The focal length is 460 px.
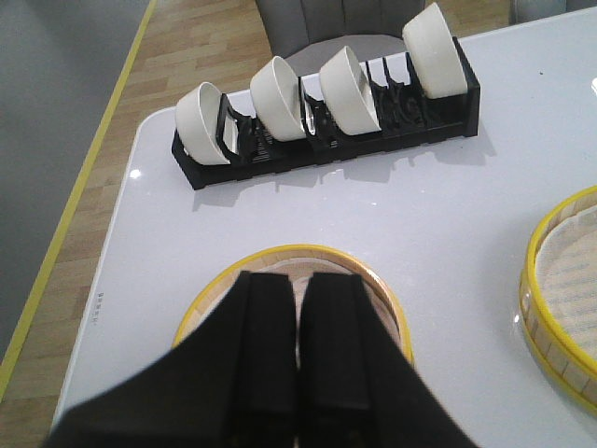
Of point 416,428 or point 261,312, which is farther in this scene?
point 261,312

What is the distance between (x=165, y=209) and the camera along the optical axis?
0.657 meters

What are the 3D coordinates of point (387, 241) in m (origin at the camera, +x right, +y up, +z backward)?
(0.103, -0.045, -0.535)

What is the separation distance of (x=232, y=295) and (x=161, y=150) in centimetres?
68.9

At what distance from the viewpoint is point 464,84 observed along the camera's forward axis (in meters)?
0.563

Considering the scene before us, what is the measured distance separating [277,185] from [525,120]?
1.117ft

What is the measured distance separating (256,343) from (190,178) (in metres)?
0.585

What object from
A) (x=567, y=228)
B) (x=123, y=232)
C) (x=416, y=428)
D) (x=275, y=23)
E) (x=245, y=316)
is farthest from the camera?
(x=275, y=23)

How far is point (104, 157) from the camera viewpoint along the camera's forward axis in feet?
7.521

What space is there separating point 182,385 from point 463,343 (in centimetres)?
42.1

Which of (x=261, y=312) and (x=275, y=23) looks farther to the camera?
(x=275, y=23)

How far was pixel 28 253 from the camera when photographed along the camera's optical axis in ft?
6.314

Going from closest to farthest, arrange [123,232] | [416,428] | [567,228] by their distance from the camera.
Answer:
[416,428], [567,228], [123,232]

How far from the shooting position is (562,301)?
41.0 centimetres

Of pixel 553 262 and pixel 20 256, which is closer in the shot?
pixel 553 262

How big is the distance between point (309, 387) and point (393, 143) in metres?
0.567

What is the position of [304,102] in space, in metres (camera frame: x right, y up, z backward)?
(0.008, 0.147, -0.665)

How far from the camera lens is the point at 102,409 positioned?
0.206 feet

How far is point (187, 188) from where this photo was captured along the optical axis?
676 mm

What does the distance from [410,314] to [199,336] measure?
419 mm

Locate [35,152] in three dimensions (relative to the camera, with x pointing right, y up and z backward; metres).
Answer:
(-1.264, 0.243, -2.214)

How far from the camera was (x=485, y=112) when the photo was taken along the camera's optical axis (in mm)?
635

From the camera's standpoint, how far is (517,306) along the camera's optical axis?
0.448 meters
